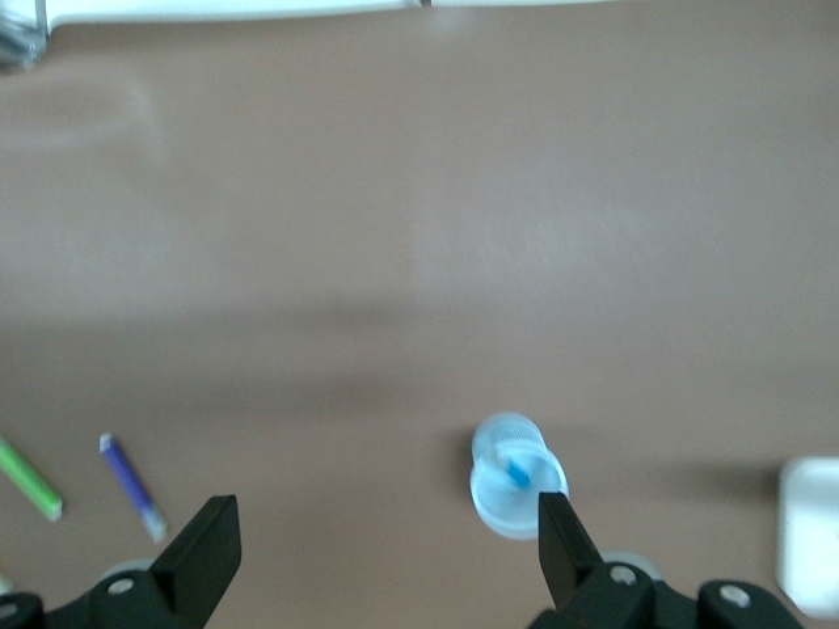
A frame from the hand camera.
Where in the image can you see a blue marker? If it isn't there, say NOT_FOUND.
Answer:
(517,471)
I'm aiming for the blue cup at (488,505): left or right from here? Tell me briefly. If it isn't there, say NOT_FOUND.
Answer:
Right, I think.
